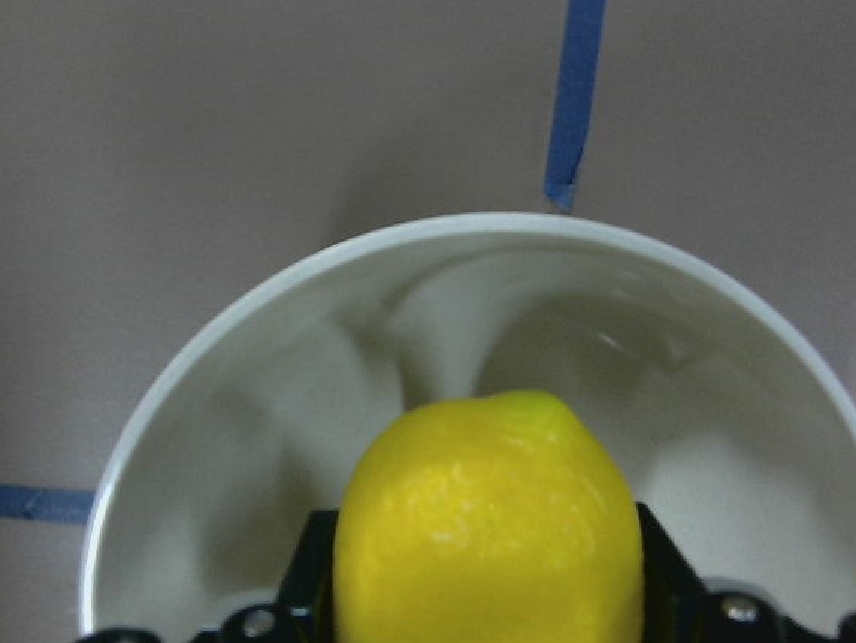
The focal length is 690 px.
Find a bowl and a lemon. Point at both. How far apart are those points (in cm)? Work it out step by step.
Bowl: at (731, 428), depth: about 19.0 cm
Lemon: at (489, 533), depth: about 12.1 cm
Difference in the image plane: about 7.3 cm
Depth difference = 19.0 - 12.1 = 6.9 cm
Straight-line distance = sqrt(difference in the image plane^2 + depth difference^2) = sqrt(7.3^2 + 6.9^2) = 10.0 cm
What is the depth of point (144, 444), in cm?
12.9
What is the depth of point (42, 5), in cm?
18.0
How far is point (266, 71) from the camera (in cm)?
18.4
